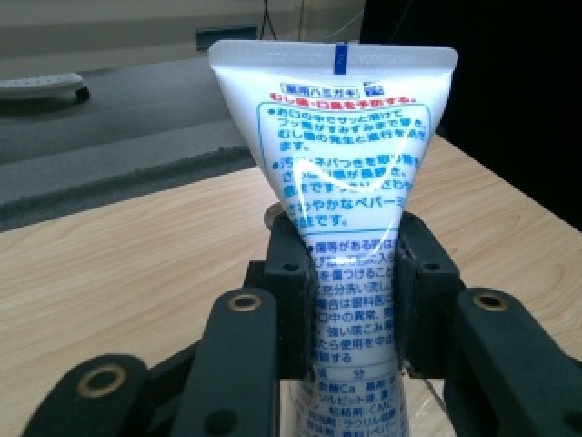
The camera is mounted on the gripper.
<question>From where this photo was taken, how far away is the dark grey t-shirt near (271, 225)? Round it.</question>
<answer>No dark grey t-shirt in this image.</answer>
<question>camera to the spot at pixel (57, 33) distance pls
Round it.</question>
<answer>About 109 centimetres.</answer>
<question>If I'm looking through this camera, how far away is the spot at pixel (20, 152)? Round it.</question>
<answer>About 137 centimetres.</answer>
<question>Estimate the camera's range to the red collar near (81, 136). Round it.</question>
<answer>No red collar in view.</answer>
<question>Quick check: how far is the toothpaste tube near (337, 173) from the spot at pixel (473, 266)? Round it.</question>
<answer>About 28 centimetres.</answer>
